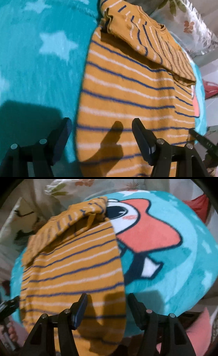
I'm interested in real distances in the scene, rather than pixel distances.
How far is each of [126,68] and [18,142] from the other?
0.185 m

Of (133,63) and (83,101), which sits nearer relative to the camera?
(83,101)

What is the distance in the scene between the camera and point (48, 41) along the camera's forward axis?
0.124 metres

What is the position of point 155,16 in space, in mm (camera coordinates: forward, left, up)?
(338, -192, 287)

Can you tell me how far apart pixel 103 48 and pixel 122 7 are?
0.511 ft

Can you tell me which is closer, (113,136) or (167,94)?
(113,136)

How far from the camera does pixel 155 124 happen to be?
0.537ft

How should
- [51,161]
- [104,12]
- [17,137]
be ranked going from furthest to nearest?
[104,12], [17,137], [51,161]

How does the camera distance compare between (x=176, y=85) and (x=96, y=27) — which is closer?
(x=96, y=27)

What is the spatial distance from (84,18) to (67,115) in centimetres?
17.0

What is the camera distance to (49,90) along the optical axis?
11.1 cm

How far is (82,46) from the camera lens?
0.493 feet

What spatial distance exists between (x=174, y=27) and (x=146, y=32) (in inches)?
10.45

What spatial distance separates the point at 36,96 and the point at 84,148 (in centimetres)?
7.9

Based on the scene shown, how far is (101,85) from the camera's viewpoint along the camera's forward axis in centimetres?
14.3

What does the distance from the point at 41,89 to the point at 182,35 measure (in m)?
0.550

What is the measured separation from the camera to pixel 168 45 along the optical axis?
0.252 meters

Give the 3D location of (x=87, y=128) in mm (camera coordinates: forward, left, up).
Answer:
(115, 24, -45)

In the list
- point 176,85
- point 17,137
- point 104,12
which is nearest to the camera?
point 17,137

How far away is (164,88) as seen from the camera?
192 mm

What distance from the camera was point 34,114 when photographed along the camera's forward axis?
9.4 cm

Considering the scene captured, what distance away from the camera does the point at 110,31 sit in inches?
5.99

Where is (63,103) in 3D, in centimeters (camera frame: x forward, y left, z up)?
(11.5, 5.2, -1.7)
